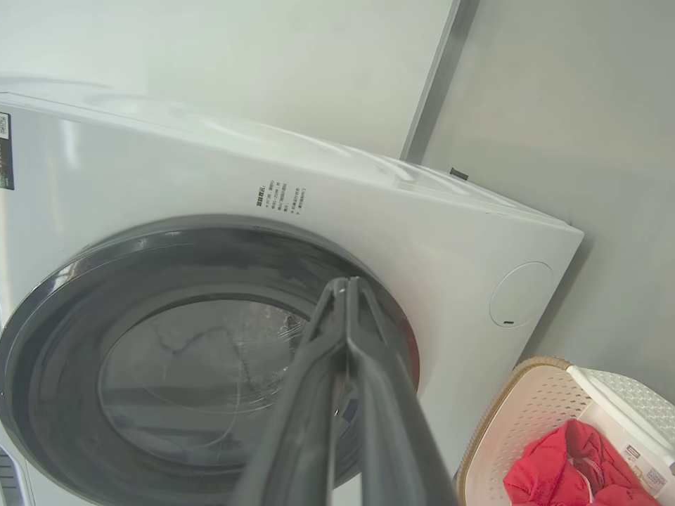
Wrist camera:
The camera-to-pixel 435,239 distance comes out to 45 cm.
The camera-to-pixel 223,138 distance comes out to 42 cm.
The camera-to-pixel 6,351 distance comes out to 37 cm.
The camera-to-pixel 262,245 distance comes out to 37 cm.
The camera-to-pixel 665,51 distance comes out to 45 cm.
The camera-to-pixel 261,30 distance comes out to 88 cm.
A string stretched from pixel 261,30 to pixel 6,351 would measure 84 cm.
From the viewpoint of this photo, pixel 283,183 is 39 cm away.
